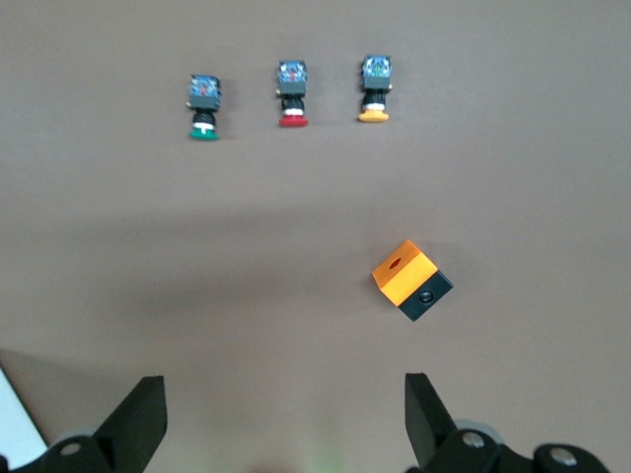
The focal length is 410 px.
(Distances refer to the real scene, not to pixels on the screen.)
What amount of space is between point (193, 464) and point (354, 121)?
0.596 m

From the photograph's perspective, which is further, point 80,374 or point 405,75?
point 80,374

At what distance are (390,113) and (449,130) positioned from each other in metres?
0.084

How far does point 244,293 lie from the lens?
23.60 inches

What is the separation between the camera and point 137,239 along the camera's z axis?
1.903ft

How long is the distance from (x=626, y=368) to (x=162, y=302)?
71.6 centimetres

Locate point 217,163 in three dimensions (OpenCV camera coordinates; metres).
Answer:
(-0.135, -0.100, 0.559)

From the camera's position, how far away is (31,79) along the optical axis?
0.530 metres

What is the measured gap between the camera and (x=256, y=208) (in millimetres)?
573

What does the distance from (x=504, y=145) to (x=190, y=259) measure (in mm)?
468

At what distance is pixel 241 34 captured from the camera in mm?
522

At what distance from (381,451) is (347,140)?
0.496m

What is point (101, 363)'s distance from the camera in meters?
0.620

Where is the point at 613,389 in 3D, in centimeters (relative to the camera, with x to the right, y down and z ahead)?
(46.8, 24.0, 63.9)

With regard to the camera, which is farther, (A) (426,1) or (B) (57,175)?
(B) (57,175)

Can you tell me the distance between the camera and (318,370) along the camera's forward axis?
2.061 feet

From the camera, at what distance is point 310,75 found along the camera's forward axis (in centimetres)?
53.5

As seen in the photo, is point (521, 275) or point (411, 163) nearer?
point (411, 163)

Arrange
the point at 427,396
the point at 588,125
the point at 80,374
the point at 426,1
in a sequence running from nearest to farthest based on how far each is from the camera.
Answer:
the point at 427,396 → the point at 426,1 → the point at 588,125 → the point at 80,374

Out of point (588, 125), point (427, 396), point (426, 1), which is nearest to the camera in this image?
point (427, 396)

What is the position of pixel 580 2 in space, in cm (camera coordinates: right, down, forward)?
(34.0, -30.0, 51.8)

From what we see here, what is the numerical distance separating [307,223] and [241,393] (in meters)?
0.288

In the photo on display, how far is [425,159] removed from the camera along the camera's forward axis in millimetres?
560
